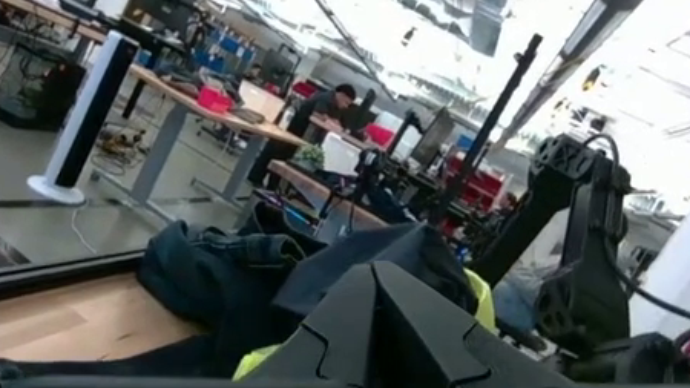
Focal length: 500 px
point (x=376, y=13) z distance from camera:
5.12 meters
distance between point (x=483, y=63) and point (x=163, y=319):
5.03 meters
distance from camera to point (x=267, y=370):
0.06 meters
camera depth of point (x=42, y=36):
3.49 meters
